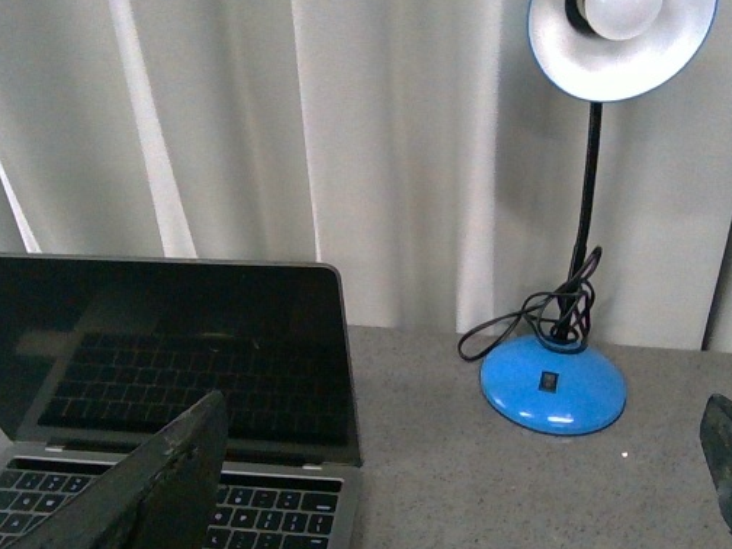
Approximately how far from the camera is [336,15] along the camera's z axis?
496 mm

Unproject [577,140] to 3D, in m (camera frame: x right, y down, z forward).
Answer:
(0.197, -0.125, 0.525)

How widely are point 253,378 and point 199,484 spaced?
331 millimetres

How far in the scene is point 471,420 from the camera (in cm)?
52.6

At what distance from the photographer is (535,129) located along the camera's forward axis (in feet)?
1.729

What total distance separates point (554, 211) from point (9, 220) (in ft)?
2.058

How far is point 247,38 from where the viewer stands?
0.555 meters

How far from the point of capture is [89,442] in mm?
505

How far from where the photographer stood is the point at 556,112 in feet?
1.689

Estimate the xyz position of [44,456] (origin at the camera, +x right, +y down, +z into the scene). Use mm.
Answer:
(-272, 155, 505)

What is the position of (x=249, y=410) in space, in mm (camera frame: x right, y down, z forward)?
(-87, 102, 438)

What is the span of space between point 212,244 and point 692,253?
0.498 metres

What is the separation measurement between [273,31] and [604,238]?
0.374 meters

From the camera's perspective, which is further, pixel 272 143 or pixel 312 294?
pixel 272 143

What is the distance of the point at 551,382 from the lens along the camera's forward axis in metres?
0.518

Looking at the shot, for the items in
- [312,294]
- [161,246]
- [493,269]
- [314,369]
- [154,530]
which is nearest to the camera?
[154,530]

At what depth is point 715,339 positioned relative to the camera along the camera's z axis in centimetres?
59.7

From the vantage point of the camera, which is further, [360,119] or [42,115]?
[42,115]

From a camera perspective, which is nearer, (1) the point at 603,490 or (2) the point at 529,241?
(1) the point at 603,490

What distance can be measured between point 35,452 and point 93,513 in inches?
20.49

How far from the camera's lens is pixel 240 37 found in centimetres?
55.4

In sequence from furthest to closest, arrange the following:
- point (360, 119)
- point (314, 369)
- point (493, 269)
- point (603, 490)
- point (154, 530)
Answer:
point (493, 269) → point (360, 119) → point (603, 490) → point (314, 369) → point (154, 530)

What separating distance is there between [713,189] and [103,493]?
1.845 ft
